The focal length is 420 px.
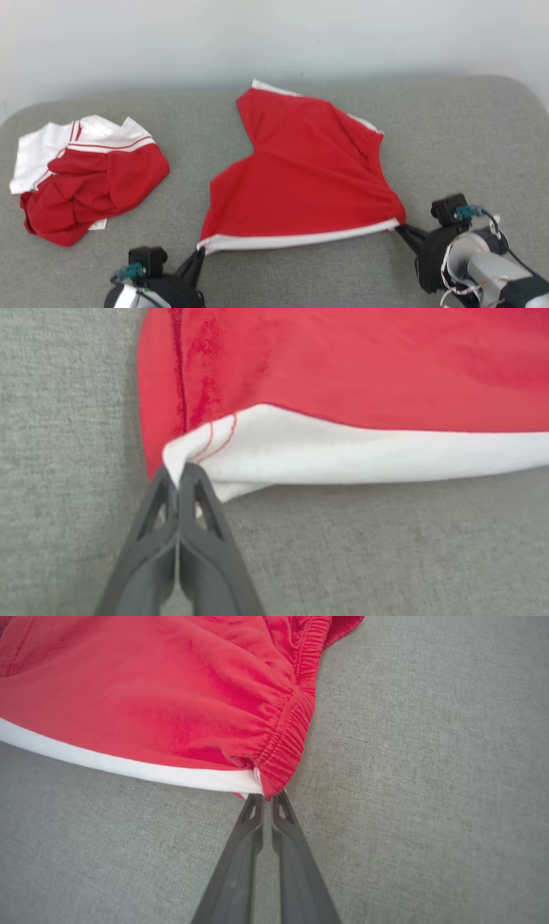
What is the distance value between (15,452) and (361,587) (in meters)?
0.11

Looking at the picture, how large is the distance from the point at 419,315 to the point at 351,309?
42 mm

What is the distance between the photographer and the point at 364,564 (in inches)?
5.59

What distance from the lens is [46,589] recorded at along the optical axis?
0.291ft

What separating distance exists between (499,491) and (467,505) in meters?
0.02

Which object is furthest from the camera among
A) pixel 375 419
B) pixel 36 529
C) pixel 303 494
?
pixel 375 419

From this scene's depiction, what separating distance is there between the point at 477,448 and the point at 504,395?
2.46 inches

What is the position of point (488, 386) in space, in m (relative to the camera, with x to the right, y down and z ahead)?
(0.097, -0.035, 0.219)

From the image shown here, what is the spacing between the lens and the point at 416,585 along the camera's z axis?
5.94 inches

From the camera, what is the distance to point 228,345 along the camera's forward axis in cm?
15.1

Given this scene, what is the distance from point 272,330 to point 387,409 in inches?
2.11

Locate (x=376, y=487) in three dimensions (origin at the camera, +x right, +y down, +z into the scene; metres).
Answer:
(0.034, 0.008, 0.158)

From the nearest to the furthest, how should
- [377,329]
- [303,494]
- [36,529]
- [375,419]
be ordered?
[36,529] < [303,494] < [375,419] < [377,329]

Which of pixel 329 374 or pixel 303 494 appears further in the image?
pixel 329 374

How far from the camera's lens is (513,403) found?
217 mm

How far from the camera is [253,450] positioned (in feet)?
0.38

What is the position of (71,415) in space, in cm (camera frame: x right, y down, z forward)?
(-5.6, -1.3, 10.7)

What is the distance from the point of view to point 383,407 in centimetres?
17.5

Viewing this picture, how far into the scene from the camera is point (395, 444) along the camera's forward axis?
0.15 meters

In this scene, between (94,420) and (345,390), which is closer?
(94,420)

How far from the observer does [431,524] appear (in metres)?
0.17

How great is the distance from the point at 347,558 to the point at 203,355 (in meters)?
0.08

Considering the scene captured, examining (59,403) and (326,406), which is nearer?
(59,403)
